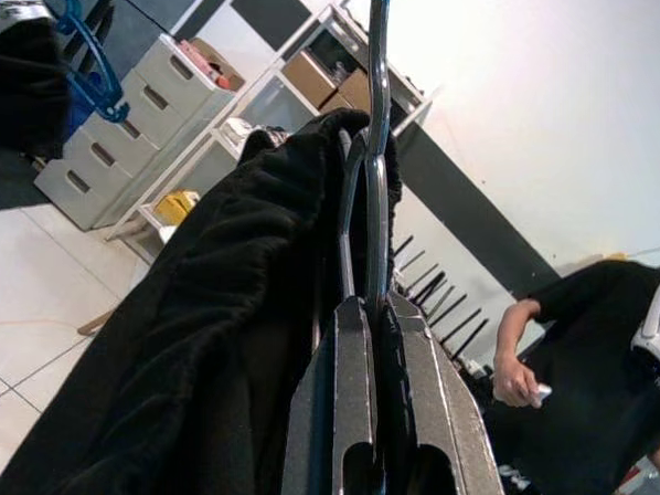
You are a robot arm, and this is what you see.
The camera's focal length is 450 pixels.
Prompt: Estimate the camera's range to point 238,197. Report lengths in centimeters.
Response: About 16.8 cm.

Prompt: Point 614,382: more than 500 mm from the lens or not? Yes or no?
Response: Yes.

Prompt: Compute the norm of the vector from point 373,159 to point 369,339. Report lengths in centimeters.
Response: Roughly 4.8 cm in a straight line.

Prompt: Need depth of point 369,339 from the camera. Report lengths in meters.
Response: About 0.085 m from the camera.

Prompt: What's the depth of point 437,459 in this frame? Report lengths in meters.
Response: I'd estimate 0.064 m.

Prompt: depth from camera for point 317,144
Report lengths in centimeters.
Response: About 17.2 cm.

